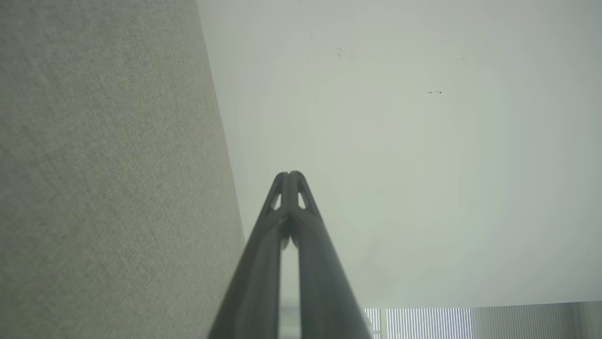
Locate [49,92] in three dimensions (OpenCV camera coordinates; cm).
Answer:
(-14.2, -3.9, 12.4)

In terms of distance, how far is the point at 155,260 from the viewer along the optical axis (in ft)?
0.712

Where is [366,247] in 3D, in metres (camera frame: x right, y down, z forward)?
(0.285, 0.364, 0.976)

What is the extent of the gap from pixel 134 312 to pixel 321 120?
0.568 metres

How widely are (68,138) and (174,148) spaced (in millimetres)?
116

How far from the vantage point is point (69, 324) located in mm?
136

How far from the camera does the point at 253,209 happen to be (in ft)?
2.709

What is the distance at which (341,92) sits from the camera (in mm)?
617

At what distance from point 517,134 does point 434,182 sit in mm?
273

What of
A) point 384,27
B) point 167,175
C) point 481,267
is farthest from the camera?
point 481,267

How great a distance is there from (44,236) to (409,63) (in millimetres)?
685

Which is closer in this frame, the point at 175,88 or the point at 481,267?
the point at 175,88

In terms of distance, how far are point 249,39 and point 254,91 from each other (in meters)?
0.124

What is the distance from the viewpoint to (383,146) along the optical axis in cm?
70.9

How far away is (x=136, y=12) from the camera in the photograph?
19.6cm

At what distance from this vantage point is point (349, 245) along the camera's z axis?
0.968 metres

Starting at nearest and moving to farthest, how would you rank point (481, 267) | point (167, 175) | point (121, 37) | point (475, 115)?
point (121, 37) < point (167, 175) < point (475, 115) < point (481, 267)

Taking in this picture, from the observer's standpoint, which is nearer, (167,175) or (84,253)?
(84,253)

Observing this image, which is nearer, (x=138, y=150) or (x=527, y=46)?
(x=138, y=150)

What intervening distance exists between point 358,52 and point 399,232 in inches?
27.85

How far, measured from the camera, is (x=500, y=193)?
808mm

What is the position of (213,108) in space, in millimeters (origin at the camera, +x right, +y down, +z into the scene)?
(-141, -87, 379)

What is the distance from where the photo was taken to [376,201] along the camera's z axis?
0.832 meters
